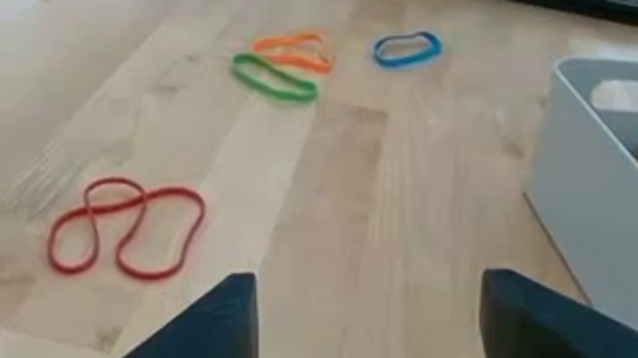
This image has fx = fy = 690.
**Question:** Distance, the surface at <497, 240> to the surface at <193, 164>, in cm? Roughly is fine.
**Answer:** approximately 17 centimetres

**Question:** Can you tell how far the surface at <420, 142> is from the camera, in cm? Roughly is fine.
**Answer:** approximately 45 centimetres

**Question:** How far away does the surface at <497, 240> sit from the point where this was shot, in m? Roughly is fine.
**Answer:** approximately 0.38 metres

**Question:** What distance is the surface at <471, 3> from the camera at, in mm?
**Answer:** approximately 669 millimetres

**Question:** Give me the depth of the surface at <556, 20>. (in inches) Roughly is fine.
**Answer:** approximately 26 inches

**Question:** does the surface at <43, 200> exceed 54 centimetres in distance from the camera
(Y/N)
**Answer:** N

